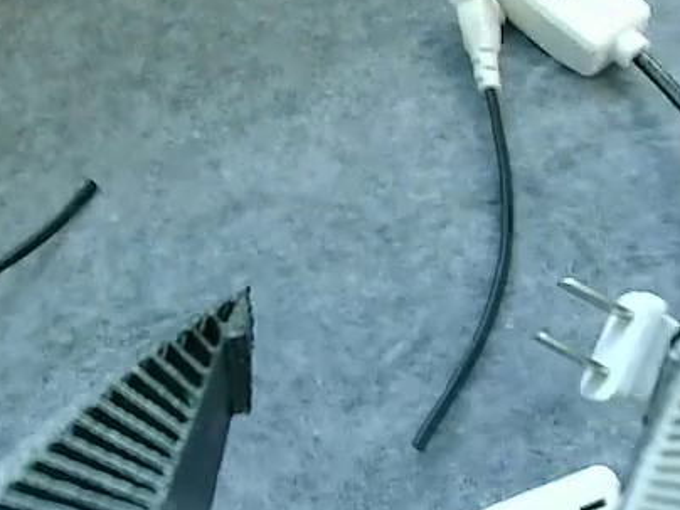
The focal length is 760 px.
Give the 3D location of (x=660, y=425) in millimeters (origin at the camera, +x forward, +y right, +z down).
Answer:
(96, 38, 20)

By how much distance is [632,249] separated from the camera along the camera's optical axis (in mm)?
240

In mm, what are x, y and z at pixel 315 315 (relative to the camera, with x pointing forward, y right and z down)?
(249, -8, 20)

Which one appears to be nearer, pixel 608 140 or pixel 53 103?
pixel 608 140

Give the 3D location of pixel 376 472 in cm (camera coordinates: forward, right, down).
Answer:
(22.5, 1.0, 6.2)

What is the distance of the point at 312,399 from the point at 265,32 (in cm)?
15.3

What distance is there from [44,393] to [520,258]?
16.3 cm

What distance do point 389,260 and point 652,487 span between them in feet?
0.55

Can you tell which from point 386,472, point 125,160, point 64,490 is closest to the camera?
point 64,490

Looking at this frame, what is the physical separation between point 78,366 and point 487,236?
144mm

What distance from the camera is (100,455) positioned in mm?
91

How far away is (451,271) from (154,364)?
15.3cm

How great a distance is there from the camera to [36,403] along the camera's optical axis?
0.25 metres

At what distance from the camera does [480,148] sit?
0.26m

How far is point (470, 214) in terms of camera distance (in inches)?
10.01

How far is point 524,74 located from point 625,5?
3.8 centimetres

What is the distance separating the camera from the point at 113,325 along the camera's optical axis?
26.0 cm

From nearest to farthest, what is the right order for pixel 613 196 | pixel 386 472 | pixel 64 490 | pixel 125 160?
pixel 64 490 < pixel 386 472 < pixel 613 196 < pixel 125 160

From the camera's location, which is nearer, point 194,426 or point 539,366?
point 194,426

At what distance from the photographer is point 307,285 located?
25.4cm

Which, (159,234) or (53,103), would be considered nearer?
(159,234)

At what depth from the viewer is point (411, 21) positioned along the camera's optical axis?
29.4cm

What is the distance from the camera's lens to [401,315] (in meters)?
0.24
